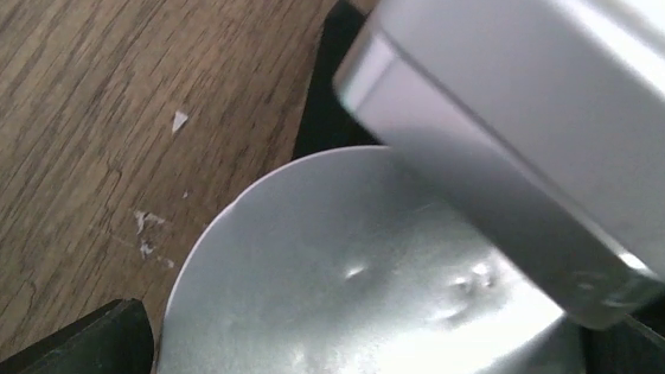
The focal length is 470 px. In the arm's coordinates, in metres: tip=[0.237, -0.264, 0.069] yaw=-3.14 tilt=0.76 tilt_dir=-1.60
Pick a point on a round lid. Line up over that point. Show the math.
Round lid: pixel (340, 306)
Going straight down, the gripper lands at: (365, 325)
Error right in the image ≈ -0.005 m
Error up in the image ≈ 0.004 m
Image right, in the arm's axes = (cos(yaw), sin(yaw)) = (cos(-3.14), sin(-3.14)) = (-1.000, -0.002)
Image up, in the arm's axes = (-sin(yaw), cos(yaw)) = (0.002, -1.000)
Move = error right · image right + error up · image up = -0.005 · (-1.000, -0.002) + 0.004 · (0.002, -1.000) = (0.005, -0.004) m
Goal = tip + move = (0.237, -0.264) + (0.005, -0.004) = (0.242, -0.268) m
Length of the move = √(0.005² + (-0.004)²) = 0.006 m
Lined up already (within 0.02 m)? 0.006 < 0.02, so yes
